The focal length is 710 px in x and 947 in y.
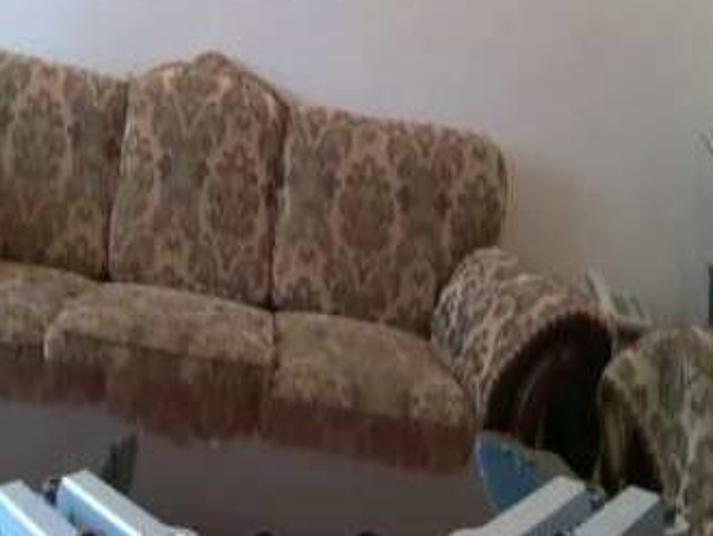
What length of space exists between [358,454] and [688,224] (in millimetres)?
2021

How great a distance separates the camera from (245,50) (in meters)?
2.581

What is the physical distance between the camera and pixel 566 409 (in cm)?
187.6

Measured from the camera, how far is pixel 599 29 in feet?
8.930

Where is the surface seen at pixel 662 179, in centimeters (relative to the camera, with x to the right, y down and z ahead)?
(113.4, -25.7, 280.5)

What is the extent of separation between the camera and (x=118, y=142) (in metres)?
2.283

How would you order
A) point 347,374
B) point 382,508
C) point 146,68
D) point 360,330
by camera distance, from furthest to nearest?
1. point 146,68
2. point 360,330
3. point 347,374
4. point 382,508

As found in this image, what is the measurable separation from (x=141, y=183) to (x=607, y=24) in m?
1.763

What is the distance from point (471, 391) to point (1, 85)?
1.664 m

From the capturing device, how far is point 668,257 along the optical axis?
2837mm

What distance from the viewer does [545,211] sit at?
2.767m

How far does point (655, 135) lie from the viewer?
9.142 ft

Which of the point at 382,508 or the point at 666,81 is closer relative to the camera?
the point at 382,508

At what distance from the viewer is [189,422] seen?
1248 mm

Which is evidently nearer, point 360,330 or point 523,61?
point 360,330

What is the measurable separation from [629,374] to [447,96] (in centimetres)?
125.9

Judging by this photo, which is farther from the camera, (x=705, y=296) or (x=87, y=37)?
(x=705, y=296)

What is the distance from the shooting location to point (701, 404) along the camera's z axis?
157.1 cm

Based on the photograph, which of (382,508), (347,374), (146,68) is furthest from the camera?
(146,68)

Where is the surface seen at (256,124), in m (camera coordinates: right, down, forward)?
(-0.340, -0.363, 2.337)

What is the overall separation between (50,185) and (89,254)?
0.712ft

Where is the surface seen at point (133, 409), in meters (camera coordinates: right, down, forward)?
(-0.412, 0.193, 1.264)

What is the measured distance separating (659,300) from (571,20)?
0.866 m
